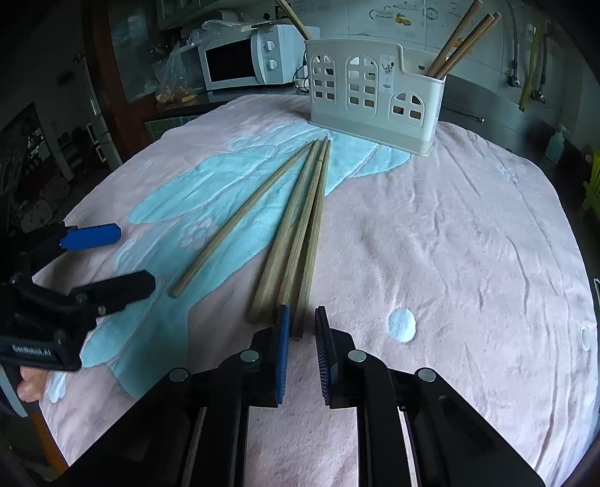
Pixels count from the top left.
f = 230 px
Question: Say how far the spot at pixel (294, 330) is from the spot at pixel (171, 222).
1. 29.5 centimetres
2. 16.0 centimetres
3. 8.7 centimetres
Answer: 2

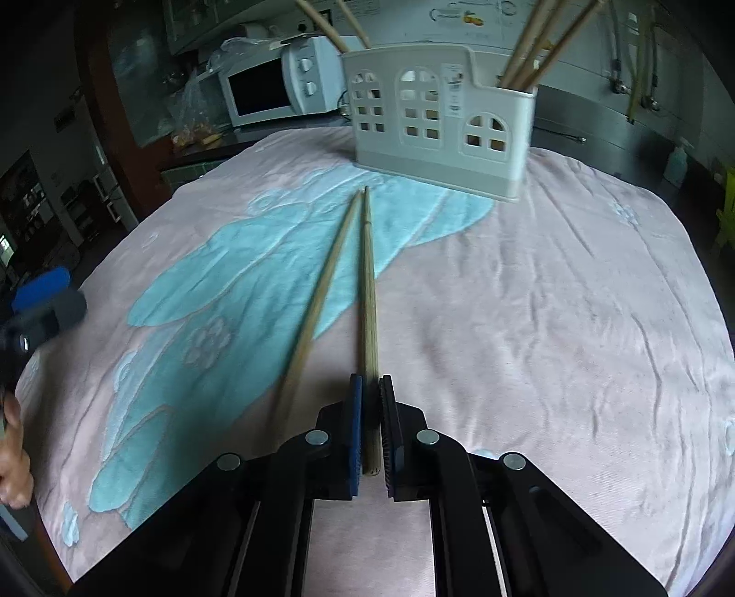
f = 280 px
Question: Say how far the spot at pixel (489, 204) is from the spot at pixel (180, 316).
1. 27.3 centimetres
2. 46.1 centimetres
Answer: 1

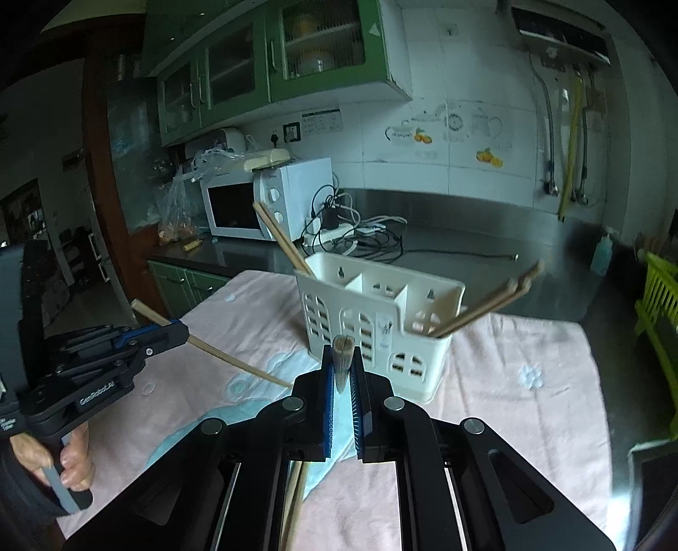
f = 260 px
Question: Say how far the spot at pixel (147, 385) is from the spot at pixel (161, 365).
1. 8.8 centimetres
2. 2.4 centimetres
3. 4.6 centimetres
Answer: 3

